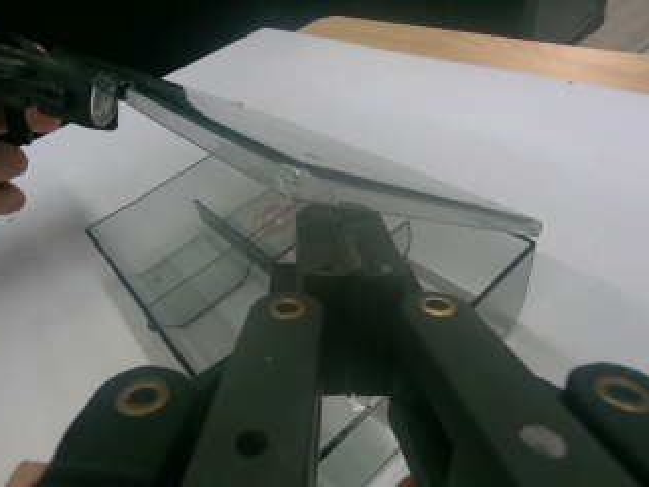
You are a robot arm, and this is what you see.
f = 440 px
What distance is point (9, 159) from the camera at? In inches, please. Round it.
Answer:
Roughly 10 inches from the viewpoint.
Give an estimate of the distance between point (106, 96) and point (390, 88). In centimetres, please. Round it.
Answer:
~25 centimetres
